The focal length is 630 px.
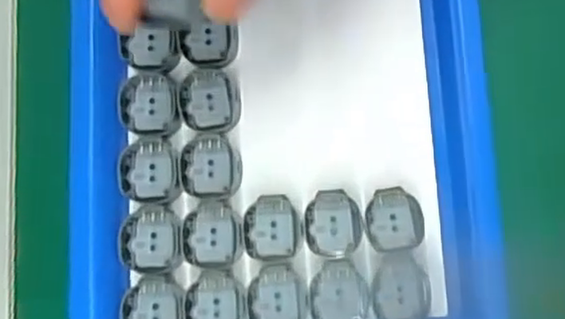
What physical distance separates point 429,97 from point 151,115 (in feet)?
0.424

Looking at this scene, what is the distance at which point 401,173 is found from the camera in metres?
0.293

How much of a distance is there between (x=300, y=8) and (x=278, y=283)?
12.5 centimetres

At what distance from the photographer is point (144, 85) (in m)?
0.291

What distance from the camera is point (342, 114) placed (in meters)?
0.299

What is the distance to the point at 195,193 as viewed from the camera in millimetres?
283

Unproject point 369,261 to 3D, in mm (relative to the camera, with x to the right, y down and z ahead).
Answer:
(37, 43, 271)

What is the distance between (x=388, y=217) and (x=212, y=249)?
0.251 feet

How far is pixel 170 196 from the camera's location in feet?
0.933

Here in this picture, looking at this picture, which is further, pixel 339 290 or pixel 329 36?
pixel 329 36

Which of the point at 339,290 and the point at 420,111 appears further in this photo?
the point at 420,111

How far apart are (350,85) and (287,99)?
0.031 meters

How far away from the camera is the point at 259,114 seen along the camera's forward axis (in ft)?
0.966

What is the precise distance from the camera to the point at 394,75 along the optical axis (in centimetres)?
30.0

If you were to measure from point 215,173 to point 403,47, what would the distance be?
0.350 ft

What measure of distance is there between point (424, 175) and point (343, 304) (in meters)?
0.070

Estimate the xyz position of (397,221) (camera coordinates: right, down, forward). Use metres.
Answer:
(0.049, 0.027, 0.271)

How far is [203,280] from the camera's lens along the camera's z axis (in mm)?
279

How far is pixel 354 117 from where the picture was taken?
0.982 feet

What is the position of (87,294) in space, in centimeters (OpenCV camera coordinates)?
(-7.9, 5.5, 27.6)
